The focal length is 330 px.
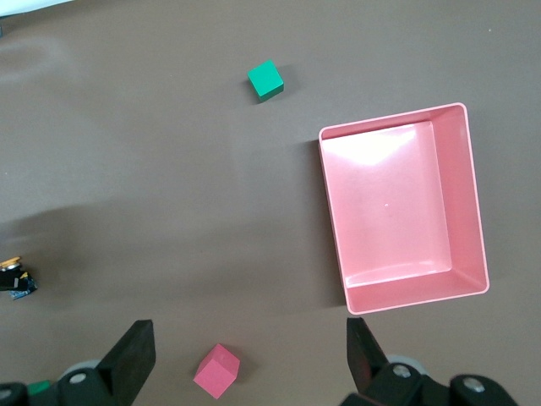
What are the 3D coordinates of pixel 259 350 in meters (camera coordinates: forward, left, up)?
(0.674, 0.028, -0.303)

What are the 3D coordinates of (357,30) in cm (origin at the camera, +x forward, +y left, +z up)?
(60.6, -15.8, 32.4)

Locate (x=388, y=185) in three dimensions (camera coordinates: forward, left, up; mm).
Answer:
(633, -225, 36)

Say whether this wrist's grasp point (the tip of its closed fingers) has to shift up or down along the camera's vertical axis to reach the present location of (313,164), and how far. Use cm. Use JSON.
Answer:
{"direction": "up", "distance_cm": 13.7}

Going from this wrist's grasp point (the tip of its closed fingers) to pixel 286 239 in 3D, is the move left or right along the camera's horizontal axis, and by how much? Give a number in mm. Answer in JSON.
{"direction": "right", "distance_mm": 38}

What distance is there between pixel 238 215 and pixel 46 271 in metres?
0.42

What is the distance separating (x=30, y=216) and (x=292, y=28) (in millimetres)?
639

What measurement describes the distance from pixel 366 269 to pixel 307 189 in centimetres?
20.0

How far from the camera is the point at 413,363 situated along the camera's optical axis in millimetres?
668

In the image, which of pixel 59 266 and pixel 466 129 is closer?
pixel 466 129

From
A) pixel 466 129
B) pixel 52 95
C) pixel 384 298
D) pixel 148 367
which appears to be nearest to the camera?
pixel 148 367

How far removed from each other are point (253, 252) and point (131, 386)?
0.53 metres

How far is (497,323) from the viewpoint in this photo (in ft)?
2.15

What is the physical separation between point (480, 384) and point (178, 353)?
2.263 feet

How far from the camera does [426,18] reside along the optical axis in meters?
0.60

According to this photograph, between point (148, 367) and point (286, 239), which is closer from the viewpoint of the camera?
point (148, 367)

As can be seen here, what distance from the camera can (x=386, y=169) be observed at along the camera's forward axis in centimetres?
63.0

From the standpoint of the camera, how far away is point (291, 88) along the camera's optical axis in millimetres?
621

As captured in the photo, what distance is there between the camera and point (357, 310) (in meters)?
0.56

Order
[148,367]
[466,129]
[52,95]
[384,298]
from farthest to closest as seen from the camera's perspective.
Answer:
[52,95] → [384,298] → [466,129] → [148,367]

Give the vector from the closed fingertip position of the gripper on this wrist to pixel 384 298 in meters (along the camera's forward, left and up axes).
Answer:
(0.427, -0.213, -0.110)

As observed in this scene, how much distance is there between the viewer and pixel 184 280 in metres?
0.66

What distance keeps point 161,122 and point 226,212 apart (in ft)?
0.71

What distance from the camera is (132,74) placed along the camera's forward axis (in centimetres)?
62.5

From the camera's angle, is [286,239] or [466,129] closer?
[466,129]

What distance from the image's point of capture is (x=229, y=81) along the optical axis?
62.2 cm

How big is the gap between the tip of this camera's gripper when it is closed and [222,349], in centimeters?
56.3
